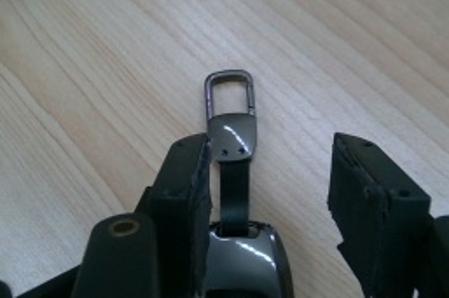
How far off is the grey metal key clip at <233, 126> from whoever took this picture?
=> About 15.6 cm
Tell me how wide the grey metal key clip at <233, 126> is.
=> About 2.0 cm
